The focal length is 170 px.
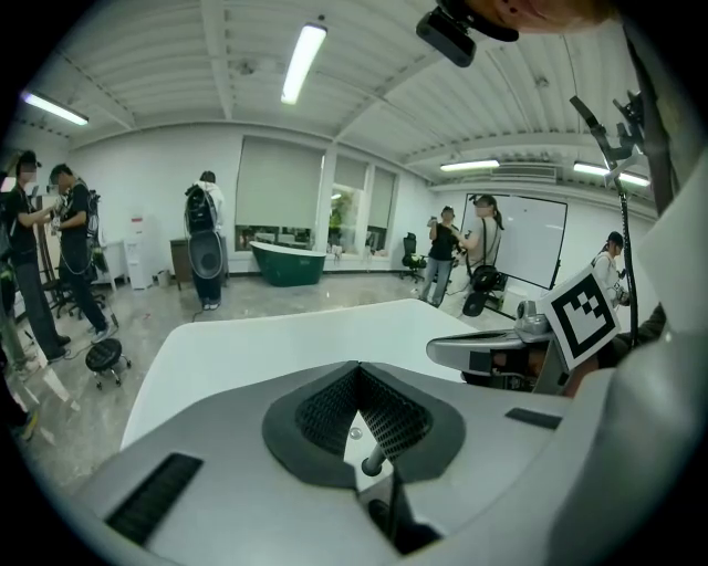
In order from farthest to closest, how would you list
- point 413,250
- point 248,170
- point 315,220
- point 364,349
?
point 413,250 > point 315,220 > point 248,170 > point 364,349

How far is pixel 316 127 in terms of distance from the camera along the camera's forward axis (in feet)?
7.639

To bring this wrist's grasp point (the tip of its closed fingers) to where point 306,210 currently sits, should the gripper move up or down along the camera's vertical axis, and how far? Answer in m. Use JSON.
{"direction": "up", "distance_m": 1.447}

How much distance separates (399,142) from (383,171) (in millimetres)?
912

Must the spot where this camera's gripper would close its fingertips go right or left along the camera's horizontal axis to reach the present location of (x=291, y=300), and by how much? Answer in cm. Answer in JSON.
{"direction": "left", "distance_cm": 89.6}

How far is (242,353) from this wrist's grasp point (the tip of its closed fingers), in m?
0.696

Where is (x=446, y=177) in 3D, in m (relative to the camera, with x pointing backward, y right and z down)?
(-3.779, 2.474, -2.789)

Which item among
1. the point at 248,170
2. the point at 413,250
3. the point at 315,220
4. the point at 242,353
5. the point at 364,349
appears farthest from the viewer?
the point at 413,250

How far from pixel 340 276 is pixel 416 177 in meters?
3.385

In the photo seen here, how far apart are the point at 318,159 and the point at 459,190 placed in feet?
12.180

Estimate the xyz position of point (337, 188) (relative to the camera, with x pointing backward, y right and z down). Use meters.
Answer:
(-3.242, -0.356, -1.929)

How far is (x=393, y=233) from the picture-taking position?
4.184 metres

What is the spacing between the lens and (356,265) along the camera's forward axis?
3937 millimetres

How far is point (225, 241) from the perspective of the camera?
7.642 ft

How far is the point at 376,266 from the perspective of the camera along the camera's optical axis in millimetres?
4238

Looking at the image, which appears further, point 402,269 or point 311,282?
point 402,269

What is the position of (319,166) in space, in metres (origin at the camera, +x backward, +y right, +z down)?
(-2.925, -0.714, -2.278)

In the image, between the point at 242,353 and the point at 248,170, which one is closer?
the point at 242,353

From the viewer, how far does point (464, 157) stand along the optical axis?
2.581 meters

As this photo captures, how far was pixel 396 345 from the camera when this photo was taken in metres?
0.912

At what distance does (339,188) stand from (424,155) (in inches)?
76.91

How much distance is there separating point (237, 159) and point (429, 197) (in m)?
4.794

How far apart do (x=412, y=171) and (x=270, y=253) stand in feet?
13.174

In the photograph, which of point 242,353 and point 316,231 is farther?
point 316,231

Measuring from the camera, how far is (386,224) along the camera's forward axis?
414.3 cm

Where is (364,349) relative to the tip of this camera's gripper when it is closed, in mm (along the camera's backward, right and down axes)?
(-726, 42, 313)

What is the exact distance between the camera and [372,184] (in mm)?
3497
